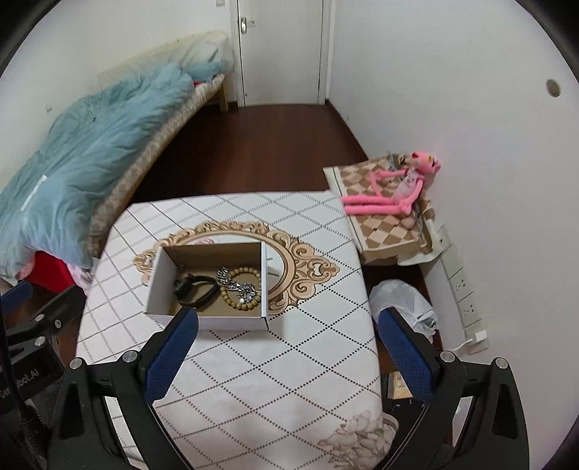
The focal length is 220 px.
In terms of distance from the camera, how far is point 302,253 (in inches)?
16.00

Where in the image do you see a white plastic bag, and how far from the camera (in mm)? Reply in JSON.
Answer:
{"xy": [402, 302], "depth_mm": 651}

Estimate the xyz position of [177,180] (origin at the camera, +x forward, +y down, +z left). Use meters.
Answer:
(1.256, -0.417, 0.705)

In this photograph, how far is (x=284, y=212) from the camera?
468 millimetres

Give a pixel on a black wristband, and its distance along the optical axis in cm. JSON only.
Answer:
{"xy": [194, 291], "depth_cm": 35.6}

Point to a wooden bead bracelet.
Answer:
(250,275)

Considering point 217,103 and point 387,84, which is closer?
point 387,84

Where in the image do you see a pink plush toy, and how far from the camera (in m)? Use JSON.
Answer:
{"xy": [394, 192], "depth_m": 0.767}

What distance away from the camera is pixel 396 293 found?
27.30 inches

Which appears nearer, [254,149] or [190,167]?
[190,167]

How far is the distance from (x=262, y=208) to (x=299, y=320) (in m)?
0.252

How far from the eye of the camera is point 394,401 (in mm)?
535

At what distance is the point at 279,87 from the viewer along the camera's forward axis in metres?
1.887

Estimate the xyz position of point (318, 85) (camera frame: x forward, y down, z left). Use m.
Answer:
(1.863, -1.667, -0.323)

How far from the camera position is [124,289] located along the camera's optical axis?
0.351 m

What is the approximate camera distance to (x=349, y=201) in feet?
2.605

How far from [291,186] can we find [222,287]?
951 millimetres

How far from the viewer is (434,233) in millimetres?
664

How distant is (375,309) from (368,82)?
1.269 metres

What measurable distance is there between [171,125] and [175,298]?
36.67 inches

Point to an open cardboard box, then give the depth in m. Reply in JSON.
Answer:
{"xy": [208, 322], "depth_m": 0.280}

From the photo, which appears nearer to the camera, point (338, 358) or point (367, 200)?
point (338, 358)
